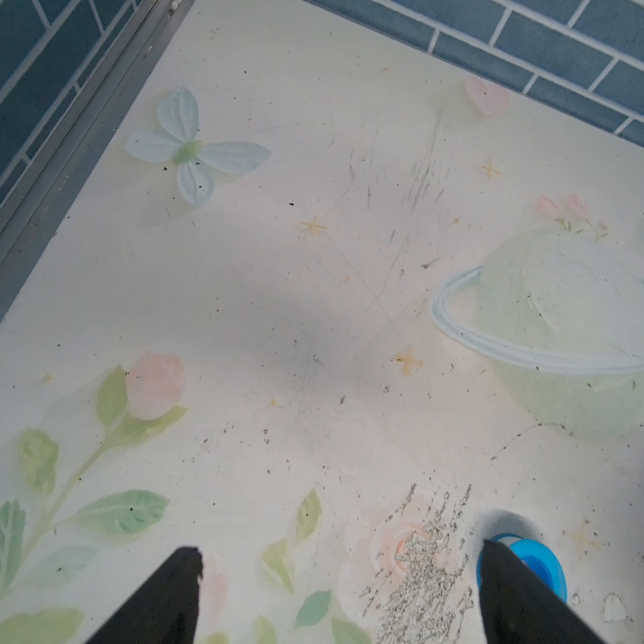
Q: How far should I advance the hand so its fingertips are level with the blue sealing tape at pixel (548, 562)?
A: Approximately 97 millimeters
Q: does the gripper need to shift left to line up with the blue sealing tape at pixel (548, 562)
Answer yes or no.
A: No
